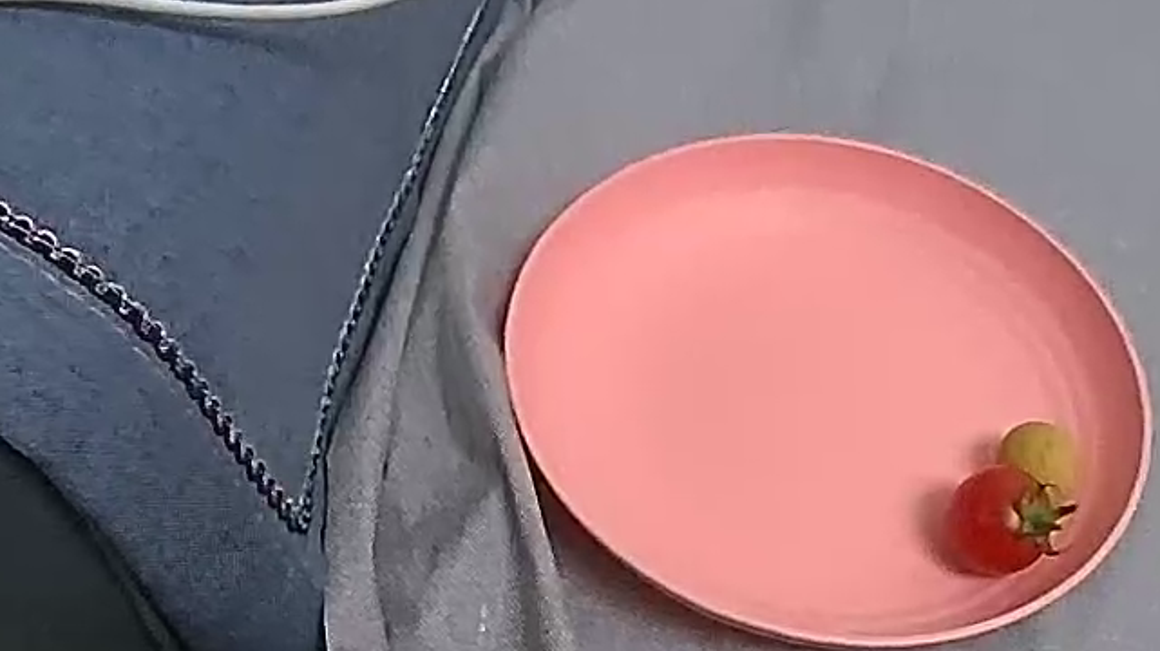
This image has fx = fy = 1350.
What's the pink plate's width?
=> 201 mm
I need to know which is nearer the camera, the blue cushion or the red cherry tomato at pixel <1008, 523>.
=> The blue cushion
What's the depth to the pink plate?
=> 431 mm
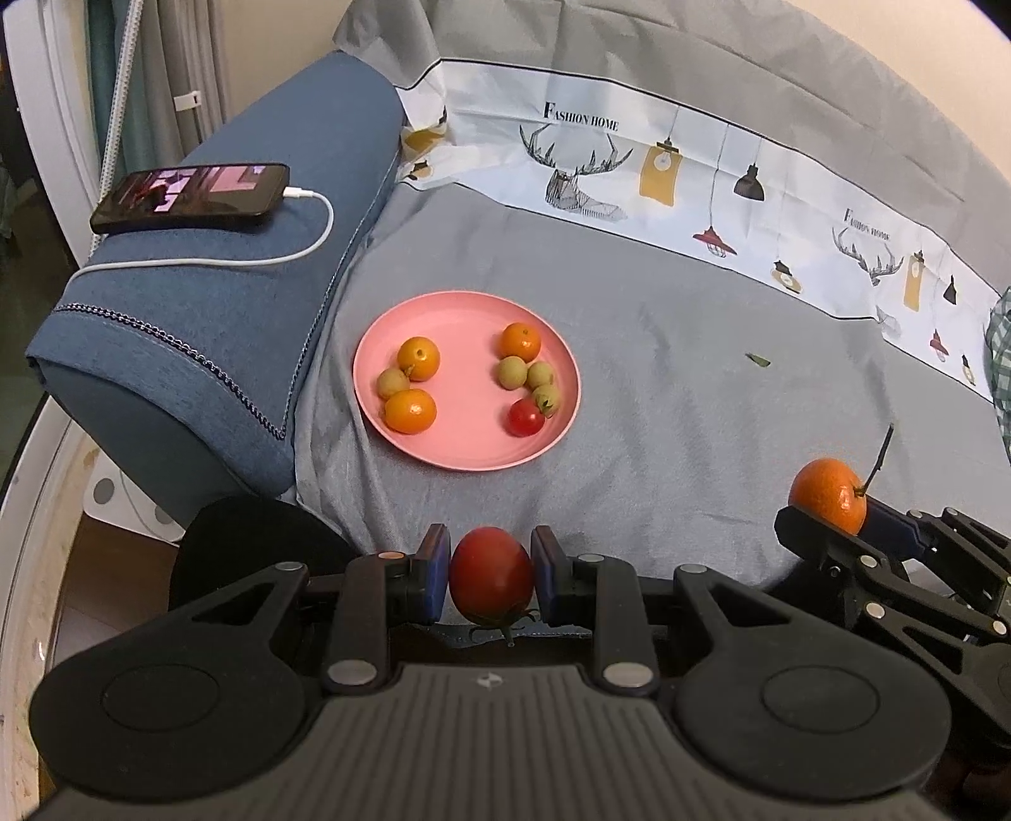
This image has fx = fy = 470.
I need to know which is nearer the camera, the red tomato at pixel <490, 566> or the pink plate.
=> The red tomato
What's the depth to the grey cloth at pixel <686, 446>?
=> 434 mm
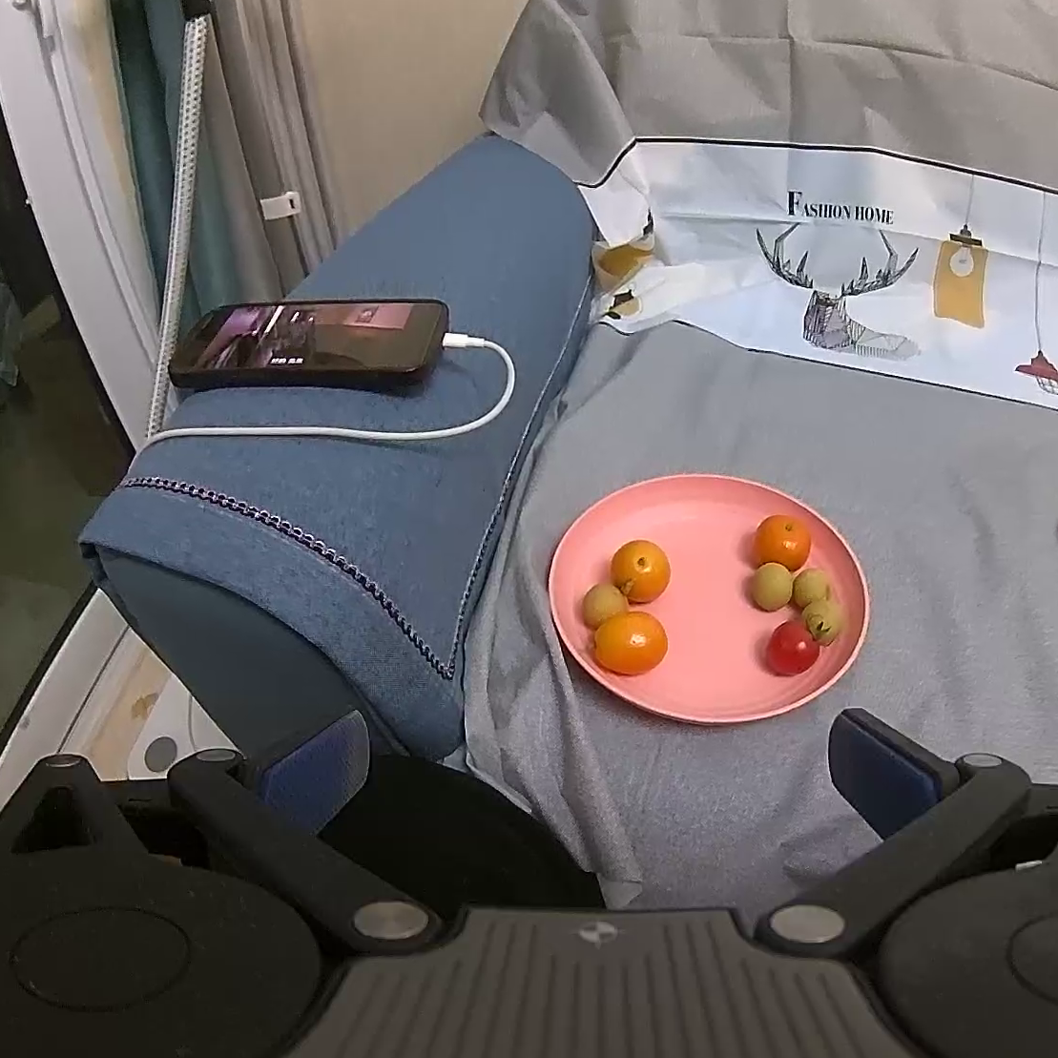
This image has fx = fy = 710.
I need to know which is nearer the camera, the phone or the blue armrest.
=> The blue armrest
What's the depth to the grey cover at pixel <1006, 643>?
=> 425 mm
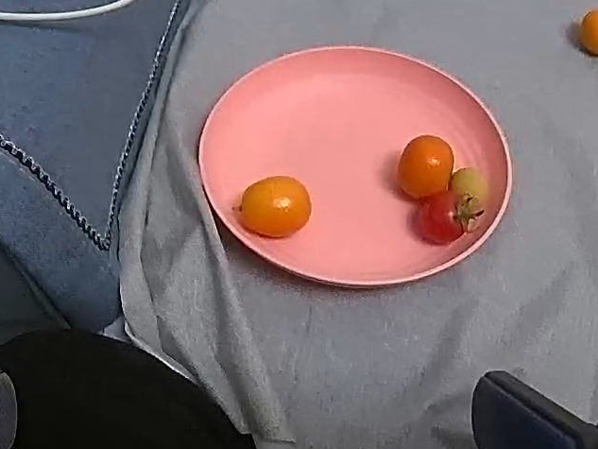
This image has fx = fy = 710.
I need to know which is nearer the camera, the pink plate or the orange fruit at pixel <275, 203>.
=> The orange fruit
